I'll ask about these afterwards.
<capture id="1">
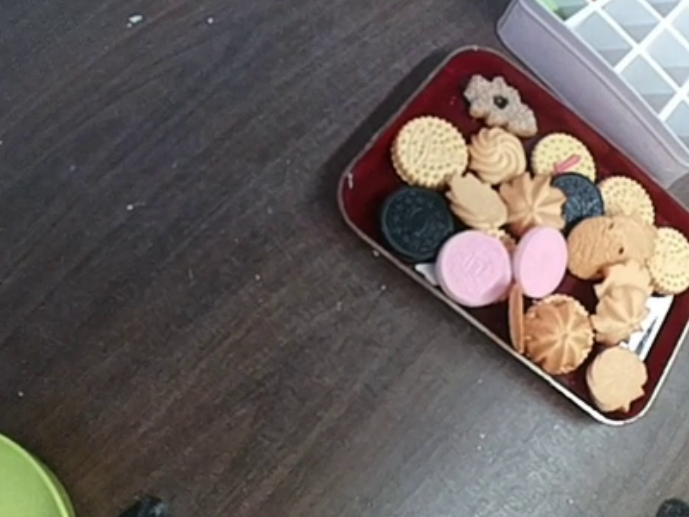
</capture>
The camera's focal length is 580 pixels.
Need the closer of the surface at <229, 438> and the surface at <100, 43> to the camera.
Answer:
The surface at <229, 438> is closest.
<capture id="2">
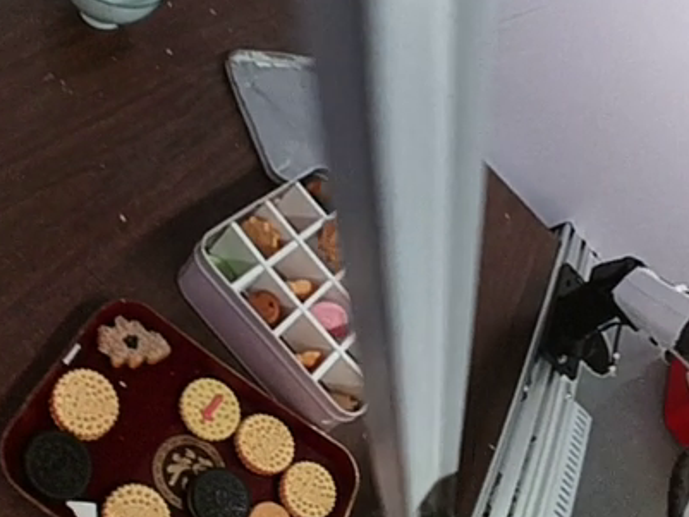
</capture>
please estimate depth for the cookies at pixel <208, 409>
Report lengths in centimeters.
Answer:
Estimated at 41.3 cm.
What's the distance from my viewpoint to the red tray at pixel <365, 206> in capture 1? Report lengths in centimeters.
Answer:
Its depth is about 34.7 cm.
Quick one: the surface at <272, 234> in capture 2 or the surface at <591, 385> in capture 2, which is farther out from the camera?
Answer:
The surface at <591, 385> in capture 2 is more distant.
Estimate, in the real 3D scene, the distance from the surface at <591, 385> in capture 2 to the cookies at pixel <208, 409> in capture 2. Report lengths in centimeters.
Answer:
53.1 cm
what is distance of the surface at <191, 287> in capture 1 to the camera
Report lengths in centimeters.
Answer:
The depth is 32.9 cm.
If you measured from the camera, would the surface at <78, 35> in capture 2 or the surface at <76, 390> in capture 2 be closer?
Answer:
the surface at <76, 390> in capture 2
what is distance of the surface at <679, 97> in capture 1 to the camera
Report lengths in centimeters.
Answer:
It's roughly 34.8 cm from the lens.
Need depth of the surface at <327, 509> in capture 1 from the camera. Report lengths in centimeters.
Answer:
Close to 30.5 cm.
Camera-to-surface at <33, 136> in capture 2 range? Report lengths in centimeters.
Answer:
Approximately 44.5 cm.
